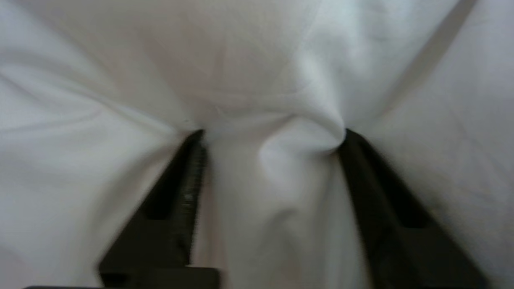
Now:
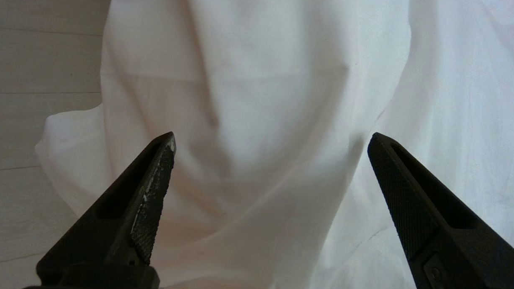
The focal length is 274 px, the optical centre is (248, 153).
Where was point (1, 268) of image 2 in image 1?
out of view
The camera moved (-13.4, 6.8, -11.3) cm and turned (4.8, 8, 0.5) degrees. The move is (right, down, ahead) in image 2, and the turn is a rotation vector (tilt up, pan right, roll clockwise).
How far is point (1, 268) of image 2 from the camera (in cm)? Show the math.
Match in image 1: out of view, so can't triangulate
Depth by eye ≈ 53.7 cm
